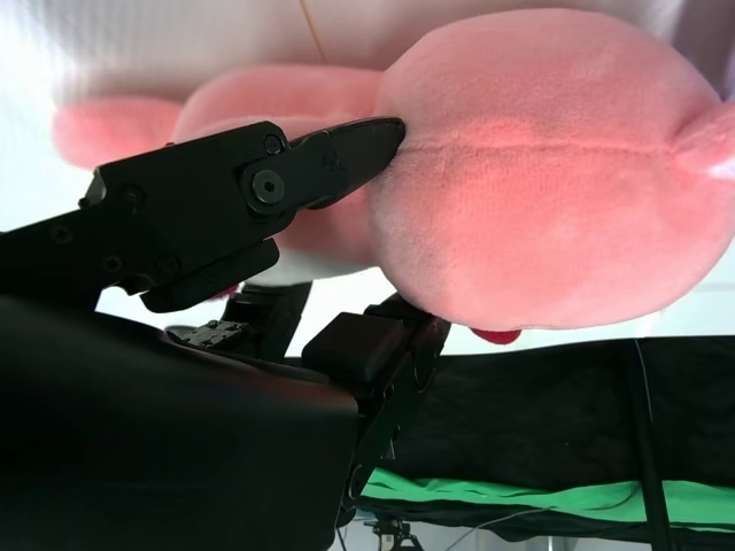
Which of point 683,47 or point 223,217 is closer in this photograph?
point 223,217

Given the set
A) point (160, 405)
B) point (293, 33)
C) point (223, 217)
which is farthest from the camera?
point (293, 33)

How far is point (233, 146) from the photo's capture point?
0.269ft

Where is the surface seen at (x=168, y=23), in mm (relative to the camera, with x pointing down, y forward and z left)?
(-91, 159, 72)

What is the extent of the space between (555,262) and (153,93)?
6.72 inches

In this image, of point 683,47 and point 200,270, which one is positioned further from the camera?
point 683,47

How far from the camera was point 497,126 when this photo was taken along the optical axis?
0.367 ft

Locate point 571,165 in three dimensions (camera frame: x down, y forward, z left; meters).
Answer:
(-0.028, 0.110, -0.049)

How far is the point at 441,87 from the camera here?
0.117 metres

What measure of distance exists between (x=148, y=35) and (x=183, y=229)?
0.421 feet

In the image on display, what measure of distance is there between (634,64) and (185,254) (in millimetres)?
113

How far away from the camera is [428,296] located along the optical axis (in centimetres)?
12.5

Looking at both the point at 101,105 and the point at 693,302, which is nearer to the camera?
the point at 101,105

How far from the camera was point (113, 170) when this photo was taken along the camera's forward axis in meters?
0.069

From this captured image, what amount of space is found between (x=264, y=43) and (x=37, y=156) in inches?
5.67

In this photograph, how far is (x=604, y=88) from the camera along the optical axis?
10.8cm

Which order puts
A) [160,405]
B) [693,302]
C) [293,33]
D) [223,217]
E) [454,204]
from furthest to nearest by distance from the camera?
1. [693,302]
2. [293,33]
3. [454,204]
4. [223,217]
5. [160,405]

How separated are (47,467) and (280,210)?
0.182 ft

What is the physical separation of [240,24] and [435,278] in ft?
0.379

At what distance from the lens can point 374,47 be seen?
0.535 feet

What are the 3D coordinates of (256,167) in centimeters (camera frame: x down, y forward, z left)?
(-2.1, 8.4, 2.1)

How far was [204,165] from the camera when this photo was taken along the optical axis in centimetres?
7.8

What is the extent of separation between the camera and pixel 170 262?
7.6cm
